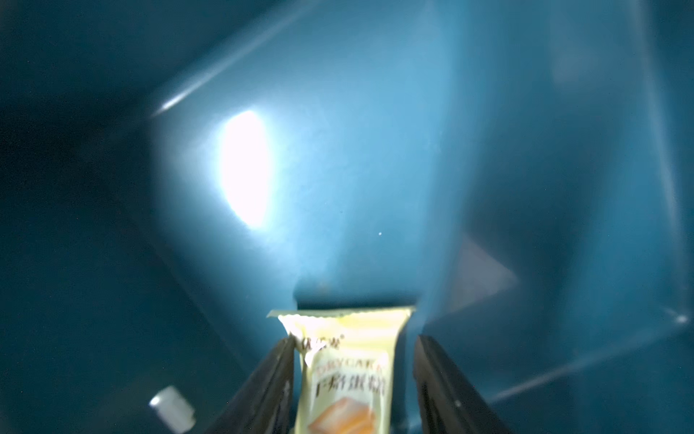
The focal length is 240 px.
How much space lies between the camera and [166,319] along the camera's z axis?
0.094 meters

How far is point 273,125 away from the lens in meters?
0.089

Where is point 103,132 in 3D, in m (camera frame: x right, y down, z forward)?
(-0.088, -0.028, 0.087)

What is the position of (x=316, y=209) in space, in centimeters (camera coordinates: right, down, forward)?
(-1.3, -0.2, 9.7)

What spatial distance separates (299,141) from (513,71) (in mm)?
80

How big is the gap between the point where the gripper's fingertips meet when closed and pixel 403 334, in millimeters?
29

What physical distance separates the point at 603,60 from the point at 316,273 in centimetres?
12.8

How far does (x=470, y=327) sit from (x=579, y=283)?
0.163ft

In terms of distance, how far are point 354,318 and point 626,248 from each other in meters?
0.119

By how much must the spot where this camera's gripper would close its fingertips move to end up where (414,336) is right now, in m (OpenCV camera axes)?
(0.030, 0.001, 0.017)

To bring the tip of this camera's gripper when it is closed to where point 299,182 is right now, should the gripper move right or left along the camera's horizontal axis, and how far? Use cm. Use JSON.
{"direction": "left", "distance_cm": 2.0}

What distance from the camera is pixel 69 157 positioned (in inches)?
3.44

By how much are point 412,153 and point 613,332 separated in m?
0.125

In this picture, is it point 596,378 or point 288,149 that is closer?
point 288,149

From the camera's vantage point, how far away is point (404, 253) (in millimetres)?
102

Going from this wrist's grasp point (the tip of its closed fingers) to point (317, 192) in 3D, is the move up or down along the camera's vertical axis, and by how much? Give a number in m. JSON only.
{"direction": "up", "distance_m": 0.059}

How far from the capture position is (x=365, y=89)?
0.087 meters

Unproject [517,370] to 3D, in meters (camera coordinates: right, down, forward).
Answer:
(0.082, 0.070, 0.118)

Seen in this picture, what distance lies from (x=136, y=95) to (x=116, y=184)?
3.4 centimetres

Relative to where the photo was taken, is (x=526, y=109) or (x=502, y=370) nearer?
(x=526, y=109)

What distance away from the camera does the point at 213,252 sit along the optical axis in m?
0.101

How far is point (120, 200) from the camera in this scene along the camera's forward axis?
3.74 inches

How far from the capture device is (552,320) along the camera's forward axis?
11.1cm

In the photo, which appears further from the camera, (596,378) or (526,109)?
(596,378)

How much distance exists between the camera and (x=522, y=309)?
10.9cm
